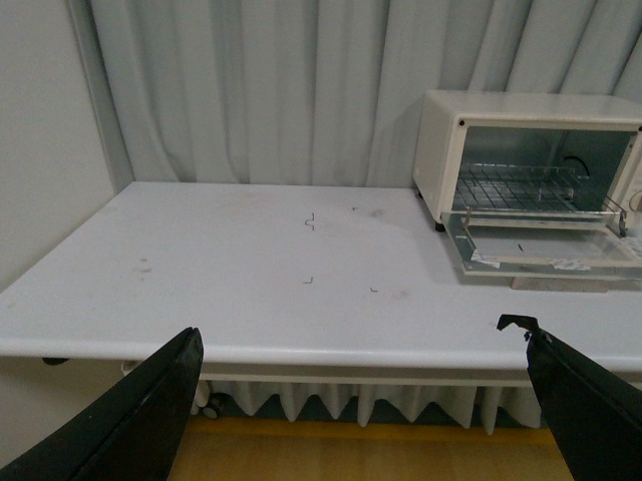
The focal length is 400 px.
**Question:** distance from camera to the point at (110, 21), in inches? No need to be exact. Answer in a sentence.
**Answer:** The distance from the camera to the point at (110, 21) is 26 in.

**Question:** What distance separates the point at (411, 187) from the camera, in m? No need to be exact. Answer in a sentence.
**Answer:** The range from the camera to the point at (411, 187) is 0.82 m.

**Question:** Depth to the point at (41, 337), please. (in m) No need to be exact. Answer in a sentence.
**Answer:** In this image, the depth of the point at (41, 337) is roughly 0.45 m.

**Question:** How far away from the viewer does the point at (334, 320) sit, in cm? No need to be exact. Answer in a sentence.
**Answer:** The point at (334, 320) has a depth from the camera of 48 cm.

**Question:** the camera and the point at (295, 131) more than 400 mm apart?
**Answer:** Yes

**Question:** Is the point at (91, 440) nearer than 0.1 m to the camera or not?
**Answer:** Yes

